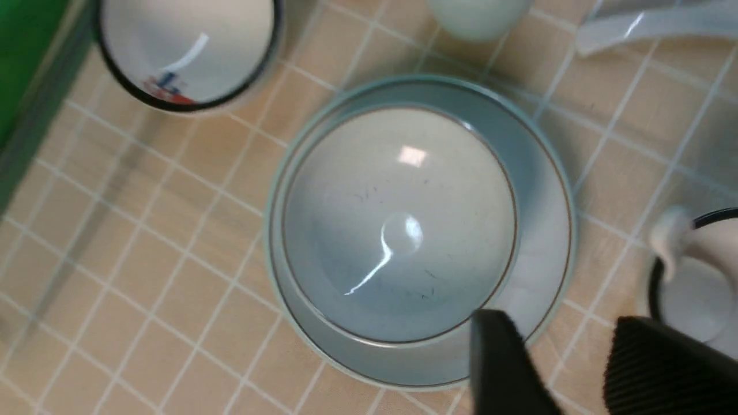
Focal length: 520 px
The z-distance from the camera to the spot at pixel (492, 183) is 0.277 meters.
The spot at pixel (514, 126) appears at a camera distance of 0.299 meters.
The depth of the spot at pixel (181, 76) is 0.328 meters.
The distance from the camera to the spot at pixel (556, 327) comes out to 0.301 meters.
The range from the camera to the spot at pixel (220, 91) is 0.319 meters.
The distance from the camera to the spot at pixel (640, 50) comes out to 0.307 meters.
